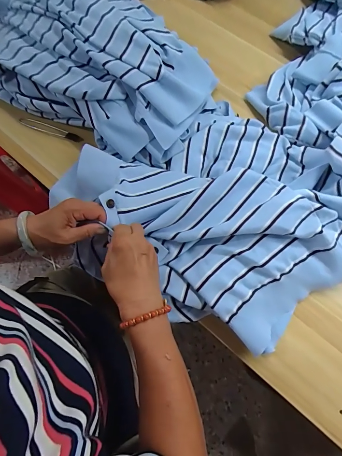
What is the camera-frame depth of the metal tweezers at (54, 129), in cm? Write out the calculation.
Edge pixels: (19, 119), (83, 140)
Real span across the view ≈ 13.5 cm
Span in pixels = √((83 − 19)² + (140 − 119)²) = 67 px
Focal length ≈ 280 px
Distance = focal length × real span ÷ span in pixels = 280 × 13.5 ÷ 67 = 56.4 cm
